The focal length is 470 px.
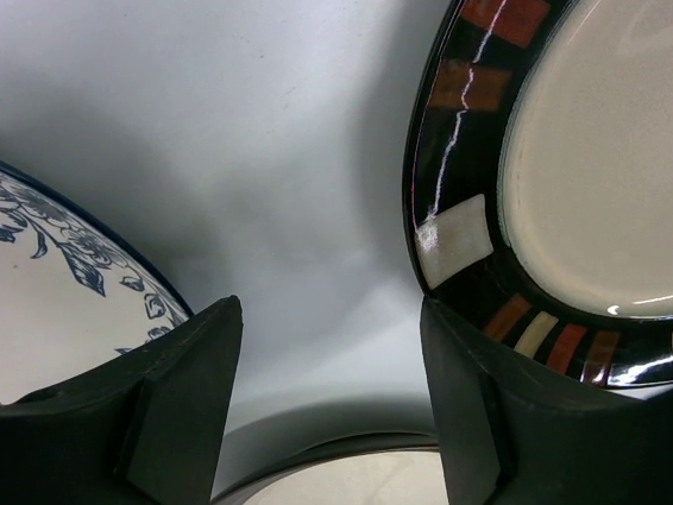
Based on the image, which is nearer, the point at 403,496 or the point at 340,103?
the point at 340,103

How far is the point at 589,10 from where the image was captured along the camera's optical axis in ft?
0.377

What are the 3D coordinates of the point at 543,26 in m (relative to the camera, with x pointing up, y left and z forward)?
(0.056, -0.051, 0.113)

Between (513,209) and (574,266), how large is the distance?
0.042 metres

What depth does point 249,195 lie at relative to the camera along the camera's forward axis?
15.4 centimetres

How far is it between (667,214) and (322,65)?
0.431ft

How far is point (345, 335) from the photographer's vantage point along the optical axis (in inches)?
7.81

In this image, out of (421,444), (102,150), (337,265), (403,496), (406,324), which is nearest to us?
(102,150)

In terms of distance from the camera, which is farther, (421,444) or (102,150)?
(421,444)

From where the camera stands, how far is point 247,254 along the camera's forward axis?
0.554ft

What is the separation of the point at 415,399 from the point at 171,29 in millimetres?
190

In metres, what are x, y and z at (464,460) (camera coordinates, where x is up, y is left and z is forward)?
(-0.044, -0.027, 0.096)

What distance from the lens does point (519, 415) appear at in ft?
0.213

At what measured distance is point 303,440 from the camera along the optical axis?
0.806 ft

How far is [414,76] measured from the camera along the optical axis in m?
0.133

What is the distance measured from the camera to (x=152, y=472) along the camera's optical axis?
3.36 inches

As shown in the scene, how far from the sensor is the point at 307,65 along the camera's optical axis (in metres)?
0.130

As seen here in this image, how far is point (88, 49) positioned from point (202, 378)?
9.1cm

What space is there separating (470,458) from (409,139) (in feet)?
0.252

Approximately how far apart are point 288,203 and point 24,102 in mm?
80

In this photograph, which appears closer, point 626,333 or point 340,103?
point 340,103

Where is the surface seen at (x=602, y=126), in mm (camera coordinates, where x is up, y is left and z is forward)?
(38, -81, 138)

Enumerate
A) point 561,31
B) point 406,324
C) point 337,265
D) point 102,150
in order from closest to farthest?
point 561,31 < point 102,150 < point 337,265 < point 406,324
